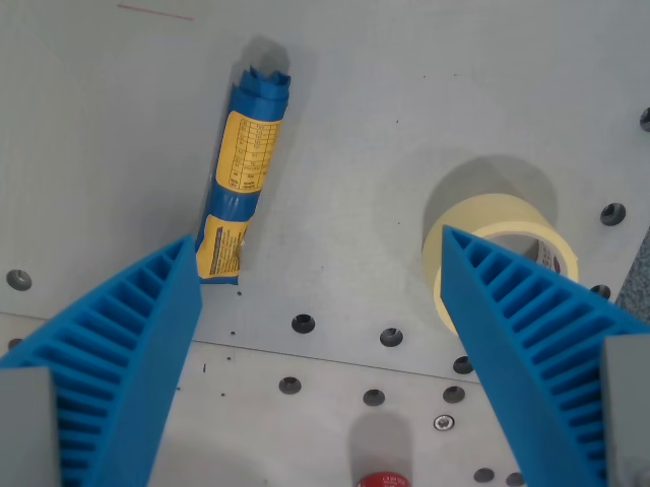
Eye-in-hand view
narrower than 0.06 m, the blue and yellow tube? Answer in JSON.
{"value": true}

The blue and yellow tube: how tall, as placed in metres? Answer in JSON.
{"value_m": 0.036}

